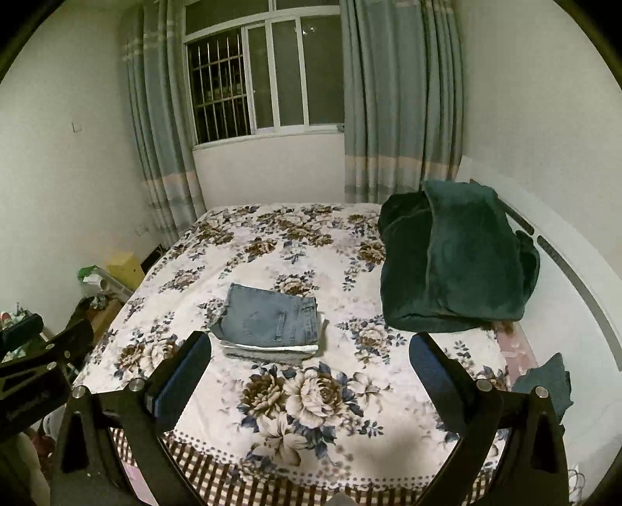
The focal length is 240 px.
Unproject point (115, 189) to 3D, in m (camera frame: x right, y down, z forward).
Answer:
(-1.704, -0.672, 1.528)

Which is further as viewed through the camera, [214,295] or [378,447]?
[214,295]

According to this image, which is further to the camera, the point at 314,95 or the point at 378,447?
the point at 314,95

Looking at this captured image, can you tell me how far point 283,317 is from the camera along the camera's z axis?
739 mm

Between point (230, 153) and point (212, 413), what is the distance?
71.59 inches

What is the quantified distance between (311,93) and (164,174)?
1.43 meters

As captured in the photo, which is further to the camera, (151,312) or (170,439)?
(151,312)

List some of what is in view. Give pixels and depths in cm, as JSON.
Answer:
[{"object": "curtains", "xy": [400, 97], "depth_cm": 127.2}, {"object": "folded jeans", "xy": [272, 321], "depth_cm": 72.4}]

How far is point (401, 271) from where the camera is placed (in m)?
0.85

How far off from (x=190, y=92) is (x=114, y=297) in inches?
72.15

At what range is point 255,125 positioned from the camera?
1707 mm

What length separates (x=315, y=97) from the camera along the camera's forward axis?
4.909 feet

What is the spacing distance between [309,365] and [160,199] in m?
2.05

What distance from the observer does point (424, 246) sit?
0.84m

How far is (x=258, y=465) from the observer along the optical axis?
1.503ft

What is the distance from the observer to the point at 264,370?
0.72 meters

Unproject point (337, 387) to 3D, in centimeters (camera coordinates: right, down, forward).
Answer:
(9.1, 37.0, 66.0)

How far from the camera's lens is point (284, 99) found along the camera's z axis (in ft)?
5.07
